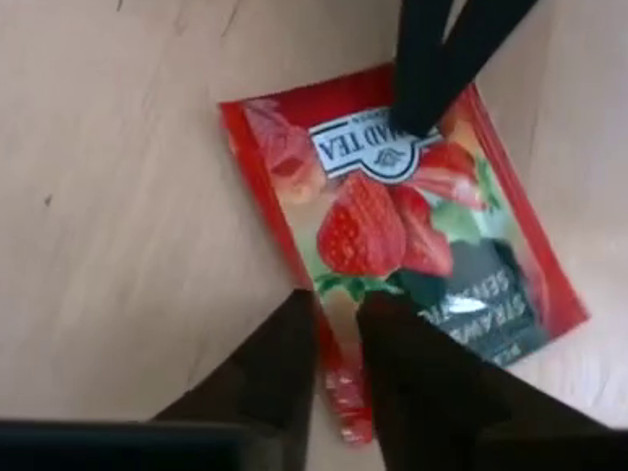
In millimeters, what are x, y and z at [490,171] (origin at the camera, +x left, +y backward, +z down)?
(-37, -113, -14)

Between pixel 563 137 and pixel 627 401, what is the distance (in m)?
0.059

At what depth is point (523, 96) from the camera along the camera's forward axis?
0.120 metres

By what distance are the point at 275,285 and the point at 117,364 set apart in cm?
2.9

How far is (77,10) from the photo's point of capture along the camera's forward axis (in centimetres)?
8.6

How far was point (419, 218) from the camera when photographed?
0.102 meters

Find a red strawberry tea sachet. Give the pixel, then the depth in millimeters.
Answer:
(406, 246), 100 millimeters

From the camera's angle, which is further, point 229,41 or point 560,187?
point 560,187

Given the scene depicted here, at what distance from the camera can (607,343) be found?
0.385 ft

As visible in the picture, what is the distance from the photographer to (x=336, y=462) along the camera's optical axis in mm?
90

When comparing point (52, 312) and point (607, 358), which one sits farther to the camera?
point (607, 358)

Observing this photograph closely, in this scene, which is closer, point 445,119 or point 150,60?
point 150,60

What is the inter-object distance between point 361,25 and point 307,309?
5.8 centimetres

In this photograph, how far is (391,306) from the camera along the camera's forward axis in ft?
0.317

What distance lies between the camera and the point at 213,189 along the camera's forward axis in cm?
9.0

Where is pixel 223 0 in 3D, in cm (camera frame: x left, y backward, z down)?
(1.7, -9.7, -4.4)

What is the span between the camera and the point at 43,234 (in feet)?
0.261

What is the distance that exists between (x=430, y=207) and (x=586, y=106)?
5.2 cm
